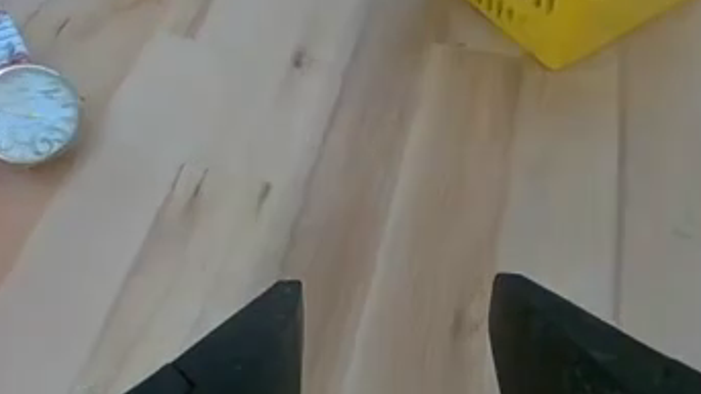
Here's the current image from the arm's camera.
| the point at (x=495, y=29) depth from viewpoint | 0.322 m. |
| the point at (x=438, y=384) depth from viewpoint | 0.225 m. |
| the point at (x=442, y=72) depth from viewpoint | 0.305 m. |
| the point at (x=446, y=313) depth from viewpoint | 0.239 m. |
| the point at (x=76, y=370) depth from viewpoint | 0.224 m. |
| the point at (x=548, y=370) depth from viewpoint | 0.084 m. |
